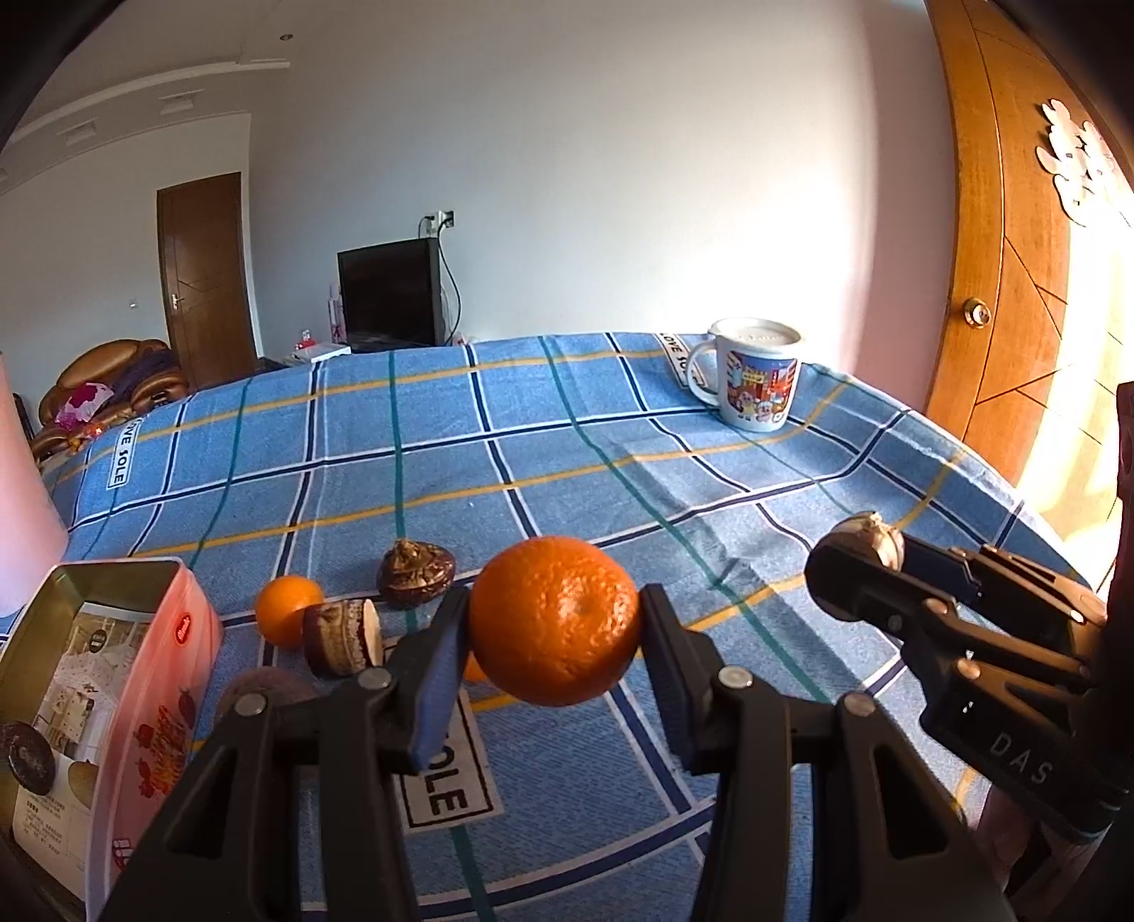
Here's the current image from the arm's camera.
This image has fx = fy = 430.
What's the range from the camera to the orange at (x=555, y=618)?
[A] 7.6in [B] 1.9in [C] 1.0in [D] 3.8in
D

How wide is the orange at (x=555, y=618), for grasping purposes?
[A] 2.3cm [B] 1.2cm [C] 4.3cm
C

